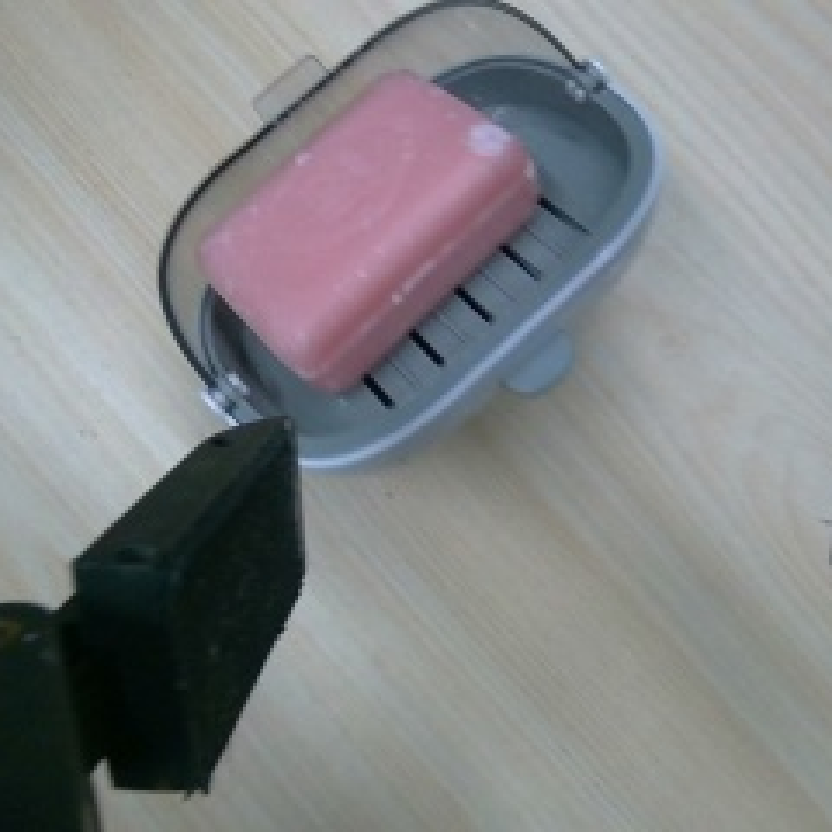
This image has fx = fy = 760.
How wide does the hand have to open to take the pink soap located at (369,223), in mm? 50 millimeters
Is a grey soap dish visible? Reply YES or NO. YES
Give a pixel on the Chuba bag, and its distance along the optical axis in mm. I can't tell, because I don't see any Chuba bag.
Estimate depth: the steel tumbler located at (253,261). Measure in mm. I'd need a view that shows the steel tumbler, and this one doesn't.
